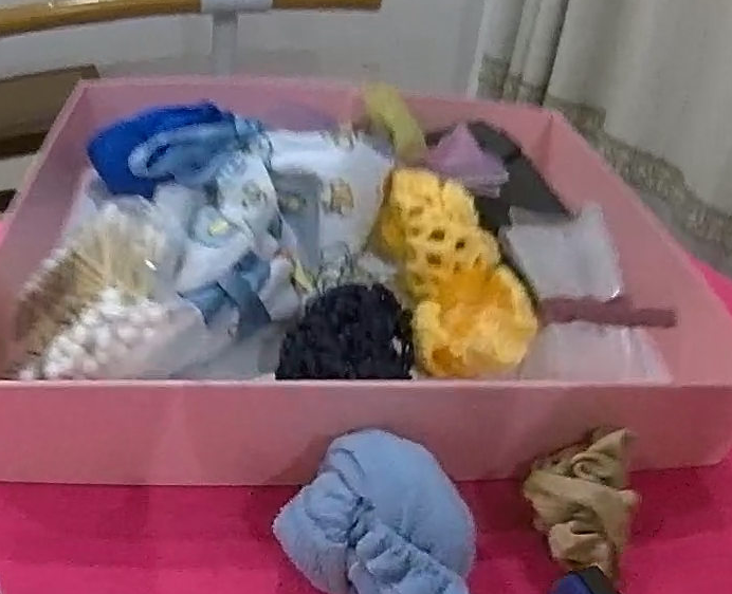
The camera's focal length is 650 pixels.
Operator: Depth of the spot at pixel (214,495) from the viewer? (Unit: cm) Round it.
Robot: 23 cm
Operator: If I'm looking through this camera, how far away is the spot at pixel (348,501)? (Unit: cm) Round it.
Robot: 20 cm
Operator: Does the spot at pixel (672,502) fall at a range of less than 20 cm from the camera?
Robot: nope
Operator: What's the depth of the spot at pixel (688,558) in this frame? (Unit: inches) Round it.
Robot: 9 in
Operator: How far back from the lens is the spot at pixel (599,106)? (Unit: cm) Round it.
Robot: 149 cm
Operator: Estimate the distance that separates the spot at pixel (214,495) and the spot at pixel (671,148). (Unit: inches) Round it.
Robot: 51 in
